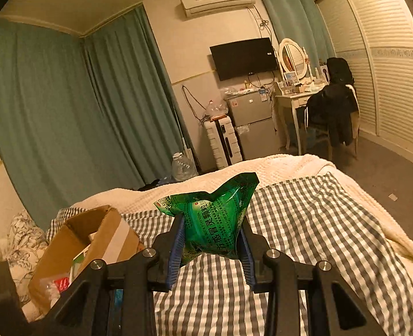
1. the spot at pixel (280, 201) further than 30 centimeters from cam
yes
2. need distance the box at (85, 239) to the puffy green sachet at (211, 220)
49.3 centimeters
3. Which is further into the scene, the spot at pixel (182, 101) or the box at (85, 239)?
the spot at pixel (182, 101)
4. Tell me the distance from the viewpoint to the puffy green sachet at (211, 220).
10.6 centimeters
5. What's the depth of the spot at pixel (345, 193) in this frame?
32.0 centimeters
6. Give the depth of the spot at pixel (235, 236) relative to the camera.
10.2 centimeters
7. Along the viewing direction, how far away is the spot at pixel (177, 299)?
25.9 centimeters
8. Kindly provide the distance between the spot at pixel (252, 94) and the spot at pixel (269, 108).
23.8 centimeters
